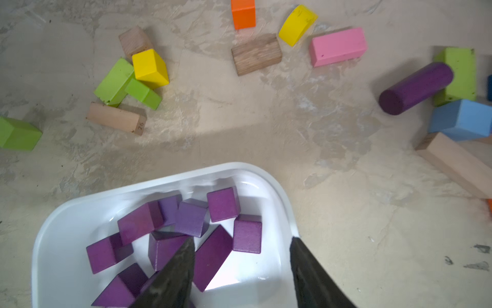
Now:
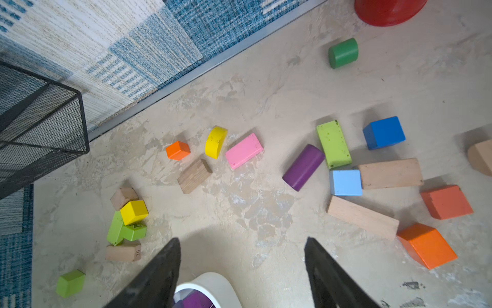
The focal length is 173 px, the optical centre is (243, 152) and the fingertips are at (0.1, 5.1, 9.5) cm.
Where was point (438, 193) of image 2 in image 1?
out of view
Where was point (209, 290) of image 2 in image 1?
[269, 181]
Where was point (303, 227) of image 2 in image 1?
[381, 159]
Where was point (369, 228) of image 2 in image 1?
[469, 178]
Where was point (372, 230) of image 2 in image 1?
[467, 184]
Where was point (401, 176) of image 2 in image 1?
out of view
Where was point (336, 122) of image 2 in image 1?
[471, 52]
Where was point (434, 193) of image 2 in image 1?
out of view
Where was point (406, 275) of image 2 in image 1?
[481, 238]
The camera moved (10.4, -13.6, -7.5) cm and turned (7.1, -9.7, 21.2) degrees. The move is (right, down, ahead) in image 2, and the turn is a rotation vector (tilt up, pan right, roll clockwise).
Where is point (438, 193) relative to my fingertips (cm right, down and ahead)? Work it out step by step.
Same point in image 1: out of view, so can't triangulate
Estimated depth ≈ 19.7 cm
Right of the camera ≈ 22.3 cm
Down from the camera ≈ 4.4 cm
Offset = (right, down, depth) - fingertips = (22.3, 4.4, 19.7) - (0.1, 5.1, 9.5) = (22.2, -0.7, 10.2) cm
Would the fingertips close on that exact spot? no
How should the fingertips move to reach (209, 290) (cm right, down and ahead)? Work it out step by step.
Same point in image 1: (269, 181)
Lens distortion: small
Corrected for the turn = (269, 181) rotated by (-7.1, 9.7, -21.2) degrees = (314, 187)
Disparity in x = 314 - 209 = 105 px
Pixels from centre = 314 - 243 = 71 px
Depth = (focal length × move right - pixels from centre × move ahead) / disparity = (173 × 10.4 - 71 × (-7.5)) / 105 = (1799.2 - (-532.5)) / 105 = 2331.7 / 105 = 22.2 cm
Right of the camera ≈ -4.2 cm
Down from the camera ≈ 16.4 cm
Offset = (right, down, depth) - fingertips = (-4.2, 16.4, 22.2) - (0.1, 5.1, 9.5) = (-4.3, 11.3, 12.7) cm
Would the fingertips close on that exact spot? no
